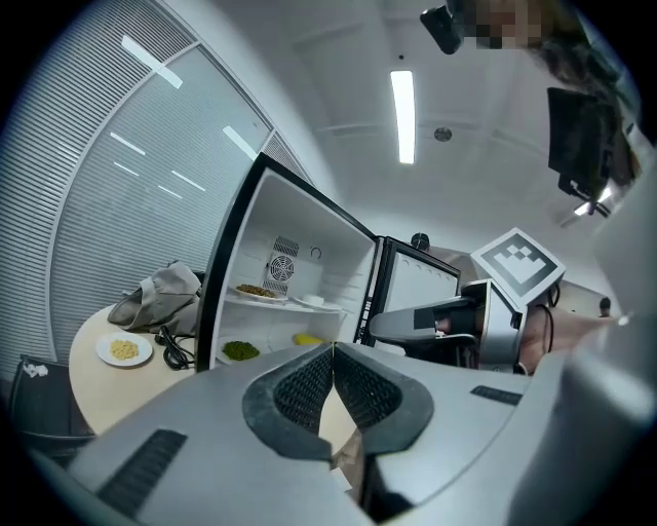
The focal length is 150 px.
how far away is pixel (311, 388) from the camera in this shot 7.8 centimetres.
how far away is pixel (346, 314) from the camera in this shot 47.8 centimetres.
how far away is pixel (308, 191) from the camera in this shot 30.0 centimetres.
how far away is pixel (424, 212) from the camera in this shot 244.4 centimetres.
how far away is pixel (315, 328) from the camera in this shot 54.8 centimetres.
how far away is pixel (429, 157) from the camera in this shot 184.8 centimetres.
